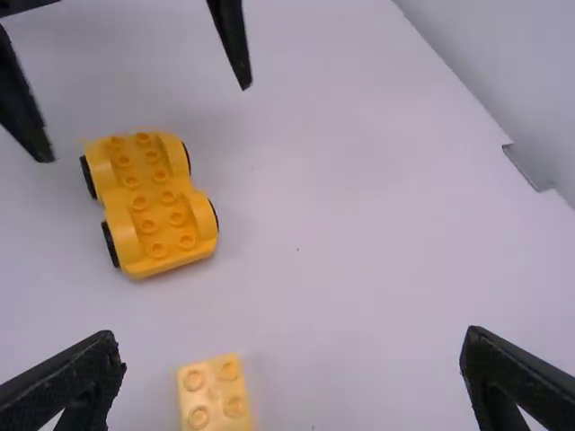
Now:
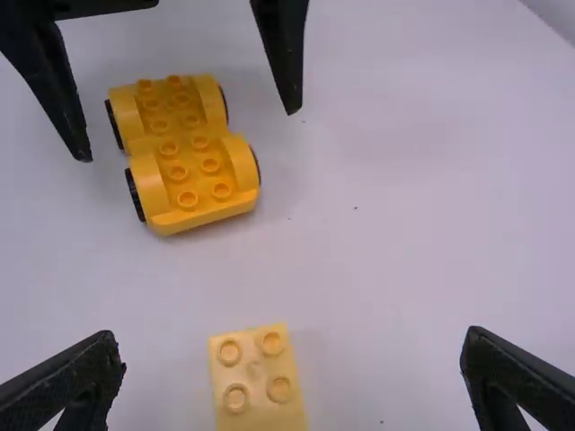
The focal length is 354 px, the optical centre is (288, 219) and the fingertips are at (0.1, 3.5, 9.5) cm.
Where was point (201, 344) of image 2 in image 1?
[168, 373]
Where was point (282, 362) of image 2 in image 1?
[236, 385]
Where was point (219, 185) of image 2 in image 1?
[184, 236]
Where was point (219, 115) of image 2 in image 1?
[183, 171]
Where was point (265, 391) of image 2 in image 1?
[222, 410]
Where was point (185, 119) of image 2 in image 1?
[154, 176]
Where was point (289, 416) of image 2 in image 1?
[241, 427]
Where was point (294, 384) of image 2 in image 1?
[245, 402]
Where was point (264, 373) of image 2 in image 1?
[222, 395]
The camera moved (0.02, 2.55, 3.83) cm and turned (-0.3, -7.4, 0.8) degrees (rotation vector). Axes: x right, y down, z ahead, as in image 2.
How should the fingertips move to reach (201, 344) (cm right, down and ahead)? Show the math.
Match in image 1: (168, 373)
Lens distortion: small
With the camera's turn undone = (168, 373) rotated by (0.3, 7.4, -0.8) degrees = (219, 367)
Parallax in y = 367 - 344 = 23 px
Pixels from centre = 367 - 219 = 148 px
Depth = (focal length × move down - pixels from centre × move ahead) / parallax = (354 × 2.55 - 148 × 3.83) / 23 = (902.7 - 566.84) / 23 = 335.86 / 23 = 14.6 cm
Right of the camera = (x - centre x) × depth / focal length = (201 - 288) × 14.6 / 354 = -3.6 cm
Down from the camera = (y - centre y) × depth / focal length = (344 - 219) × 14.6 / 354 = 5.2 cm
Offset = (right, down, depth) - fingertips = (-3.6, 5.2, 14.6) - (0.1, 3.5, 9.5) = (-3.7, 1.7, 5.1) cm
Is that point where the fingertips would close? no
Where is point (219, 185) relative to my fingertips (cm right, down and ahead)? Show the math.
Match in image 1: (184, 236)
Lens distortion: small
With the camera's turn undone = (184, 236) rotated by (0.3, 7.4, -0.8) degrees = (232, 235)
Parallax in y = 235 - 185 = 50 px
Pixels from centre = 235 - 219 = 16 px
Depth = (focal length × move down - pixels from centre × move ahead) / parallax = (354 × 2.55 - 16 × 3.83) / 50 = (902.7 - 61.28) / 50 = 841.42 / 50 = 16.8 cm
Right of the camera = (x - centre x) × depth / focal length = (219 - 288) × 16.8 / 354 = -3.3 cm
Down from the camera = (y - centre y) × depth / focal length = (185 - 219) × 16.8 / 354 = -1.6 cm
Offset = (right, down, depth) - fingertips = (-3.3, -1.6, 16.8) - (0.1, 3.5, 9.5) = (-3.4, -5.1, 7.3) cm
Is that point where the fingertips would close? no
